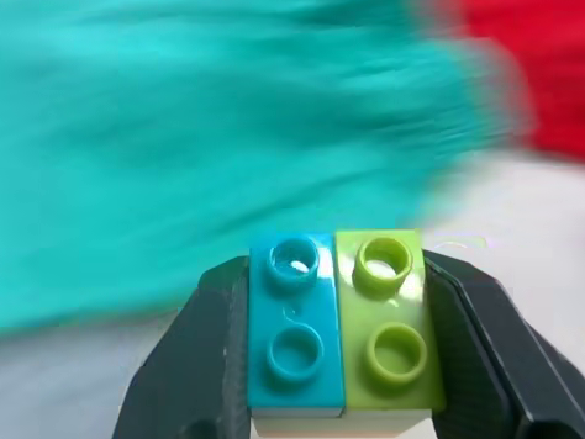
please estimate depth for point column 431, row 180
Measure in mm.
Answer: 196 mm
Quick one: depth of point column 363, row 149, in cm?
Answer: 20.4 cm
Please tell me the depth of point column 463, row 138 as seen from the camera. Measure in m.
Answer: 0.200 m
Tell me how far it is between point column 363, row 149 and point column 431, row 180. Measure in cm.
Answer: 3.0 cm
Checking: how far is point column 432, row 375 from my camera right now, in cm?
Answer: 7.7 cm
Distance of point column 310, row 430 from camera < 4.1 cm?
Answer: no
